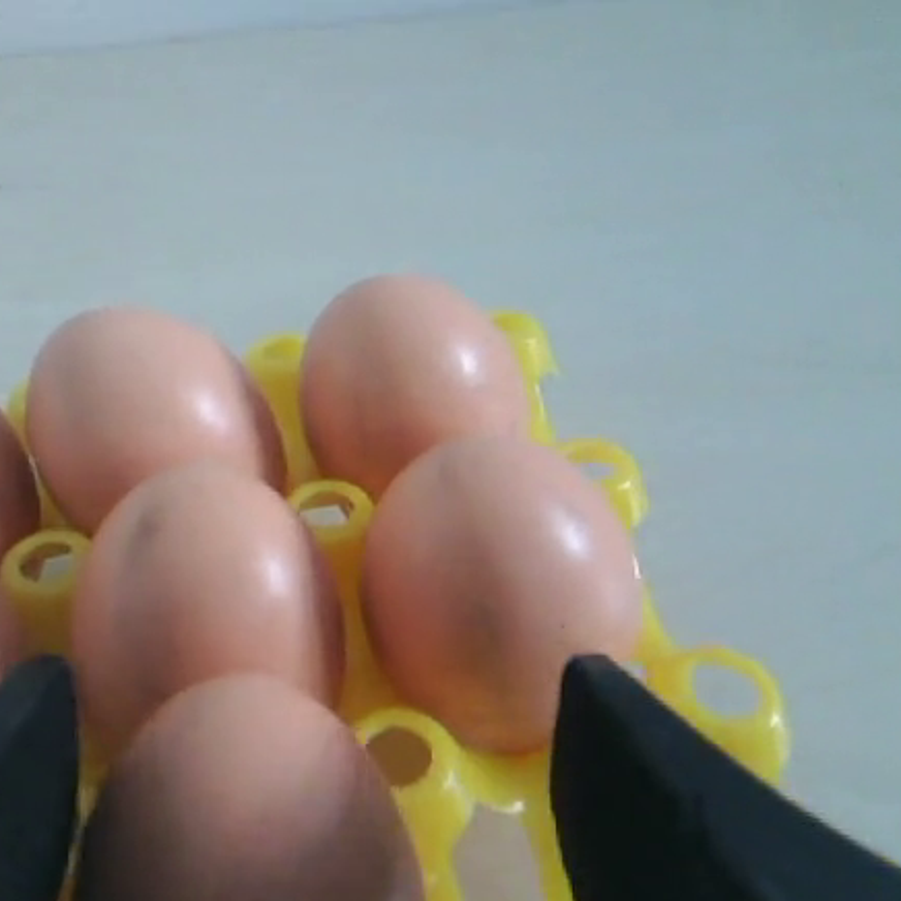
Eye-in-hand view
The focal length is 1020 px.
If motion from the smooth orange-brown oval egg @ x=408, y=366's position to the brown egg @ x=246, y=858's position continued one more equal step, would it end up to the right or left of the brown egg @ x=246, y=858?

left

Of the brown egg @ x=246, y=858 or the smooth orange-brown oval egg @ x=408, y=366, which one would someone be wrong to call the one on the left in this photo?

the smooth orange-brown oval egg

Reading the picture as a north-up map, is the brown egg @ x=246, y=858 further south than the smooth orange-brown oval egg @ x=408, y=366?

yes

